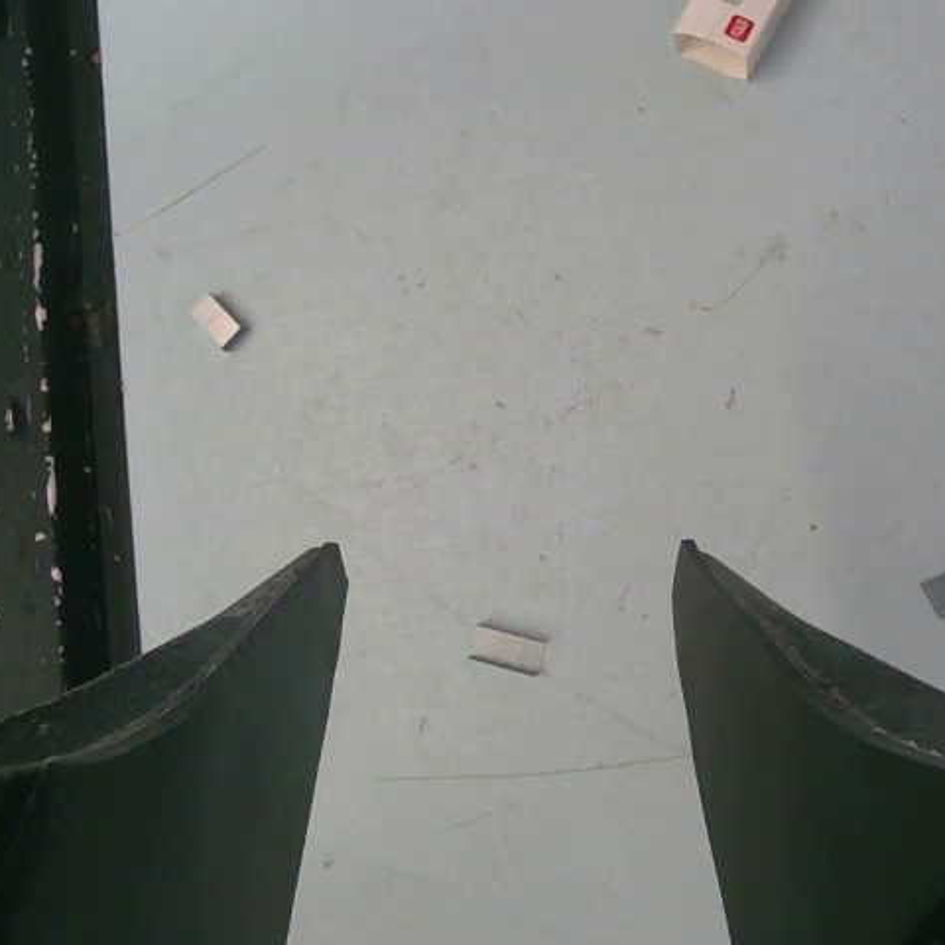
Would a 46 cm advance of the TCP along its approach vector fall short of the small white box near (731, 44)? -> No
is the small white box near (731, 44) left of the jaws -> No
